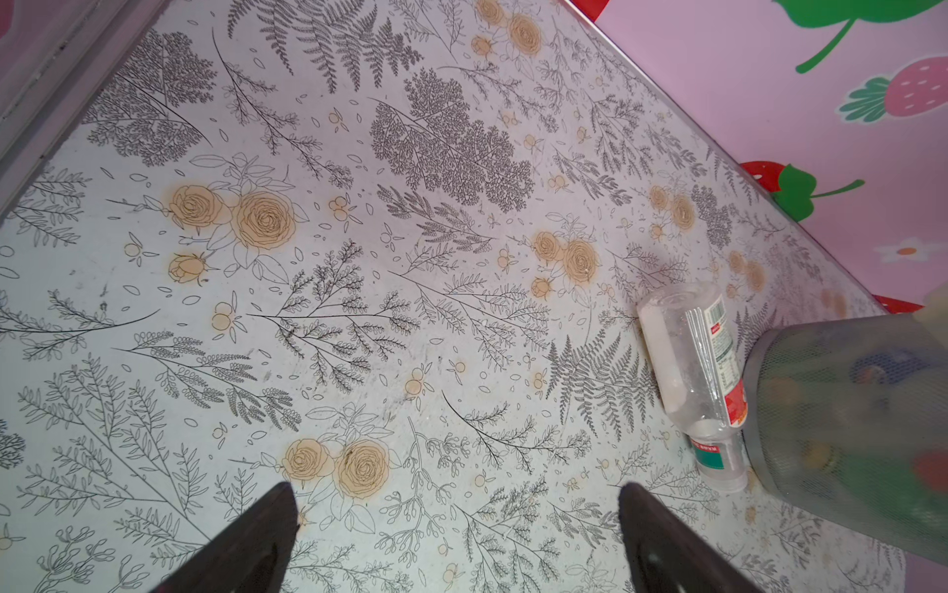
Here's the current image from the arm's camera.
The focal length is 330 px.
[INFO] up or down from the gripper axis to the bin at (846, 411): down
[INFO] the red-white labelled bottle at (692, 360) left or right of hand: right
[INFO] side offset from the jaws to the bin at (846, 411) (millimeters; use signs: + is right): +384
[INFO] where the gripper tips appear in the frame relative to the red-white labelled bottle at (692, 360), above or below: below
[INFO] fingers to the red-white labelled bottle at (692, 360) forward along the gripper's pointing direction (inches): 7
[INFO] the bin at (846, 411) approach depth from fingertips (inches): 7
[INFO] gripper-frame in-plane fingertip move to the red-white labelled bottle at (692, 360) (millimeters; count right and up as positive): (+215, -85)
